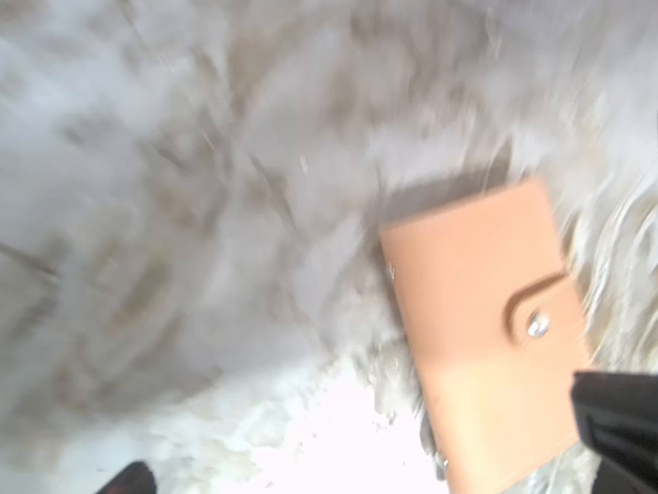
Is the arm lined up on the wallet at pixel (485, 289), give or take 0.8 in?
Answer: No
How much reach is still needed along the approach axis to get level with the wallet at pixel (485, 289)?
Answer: 79 mm
